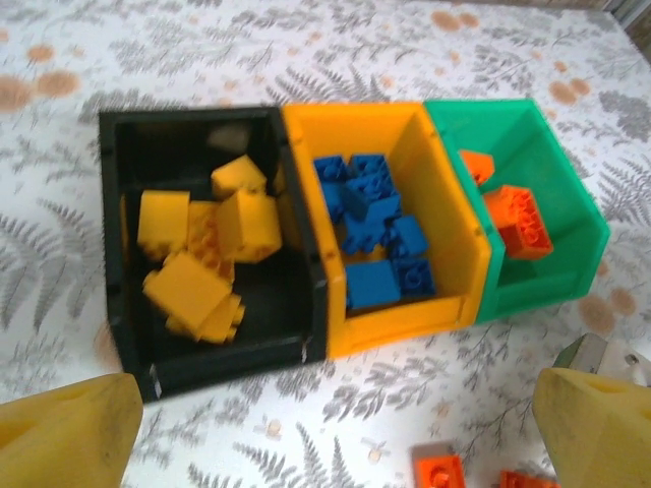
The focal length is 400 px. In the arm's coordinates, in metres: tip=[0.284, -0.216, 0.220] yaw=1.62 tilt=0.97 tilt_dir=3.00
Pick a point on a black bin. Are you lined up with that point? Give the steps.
Black bin: at (214, 356)
Spot straight below the gripper: (258, 434)
Offset right in the picture: about -0.034 m
Offset up in the picture: about 0.041 m
Picture right, in the arm's axes = (cos(yaw), sin(yaw)) = (cos(1.62), sin(1.62)) = (-0.049, 0.999)
Picture up, in the arm's axes = (-sin(yaw), cos(yaw)) = (-0.999, -0.049)
Move = offset right * picture right + offset up * picture up = -0.034 * (-0.049, 0.999) + 0.041 * (-0.999, -0.049) = (-0.039, -0.036) m
Target = tip + move = (0.284, -0.216) + (-0.039, -0.036) = (0.245, -0.252) m
Length of the move = sqrt((-0.039)^2 + (-0.036)^2) = 0.053 m
Lined up (within 0.02 m)? 0.053 >= 0.02, so no
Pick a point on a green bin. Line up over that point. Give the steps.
Green bin: at (538, 295)
Spot straight below the gripper: (258, 434)
Offset right in the picture: about 0.215 m
Offset up in the picture: about 0.101 m
Picture right, in the arm's axes = (cos(yaw), sin(yaw)) = (cos(1.62), sin(1.62)) = (-0.049, 0.999)
Picture up, in the arm's axes = (-sin(yaw), cos(yaw)) = (-0.999, -0.049)
Move = offset right * picture right + offset up * picture up = 0.215 * (-0.049, 0.999) + 0.101 * (-0.999, -0.049) = (-0.111, 0.210) m
Target = tip + move = (0.284, -0.216) + (-0.111, 0.210) = (0.173, -0.006) m
Length of the move = sqrt((-0.111)^2 + 0.210^2) = 0.238 m
Lined up before moving (within 0.02 m)? 0.238 >= 0.02, so no
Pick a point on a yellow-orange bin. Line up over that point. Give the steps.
Yellow-orange bin: at (407, 325)
Spot straight below the gripper: (258, 434)
Offset right in the picture: about 0.096 m
Offset up in the picture: about 0.068 m
Picture right, in the arm's axes = (cos(yaw), sin(yaw)) = (cos(1.62), sin(1.62)) = (-0.049, 0.999)
Picture up, in the arm's axes = (-sin(yaw), cos(yaw)) = (-0.999, -0.049)
Move = offset right * picture right + offset up * picture up = 0.096 * (-0.049, 0.999) + 0.068 * (-0.999, -0.049) = (-0.073, 0.093) m
Target = tip + move = (0.284, -0.216) + (-0.073, 0.093) = (0.211, -0.123) m
Length of the move = sqrt((-0.073)^2 + 0.093^2) = 0.118 m
Lined up before moving (within 0.02 m)? 0.118 >= 0.02, so no
